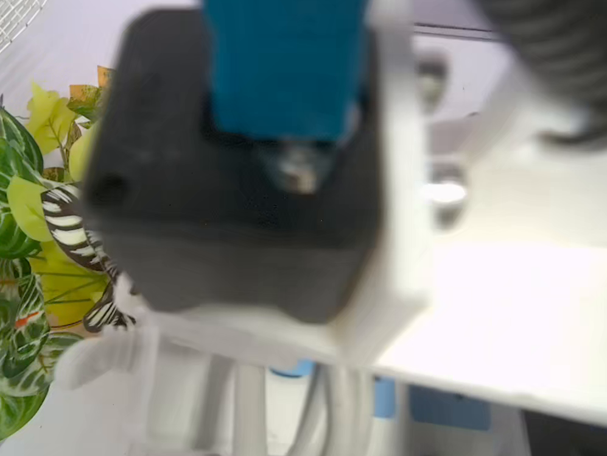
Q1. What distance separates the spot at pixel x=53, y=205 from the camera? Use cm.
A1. roughly 21.2 centimeters

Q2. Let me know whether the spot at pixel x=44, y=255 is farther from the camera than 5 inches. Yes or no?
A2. yes

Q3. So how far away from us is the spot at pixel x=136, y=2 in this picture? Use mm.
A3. roughly 438 millimeters

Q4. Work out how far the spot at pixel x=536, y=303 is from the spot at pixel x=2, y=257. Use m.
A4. roughly 0.257 meters

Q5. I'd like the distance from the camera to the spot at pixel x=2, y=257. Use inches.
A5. roughly 8.5 inches

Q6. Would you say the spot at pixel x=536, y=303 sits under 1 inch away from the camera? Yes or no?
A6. no

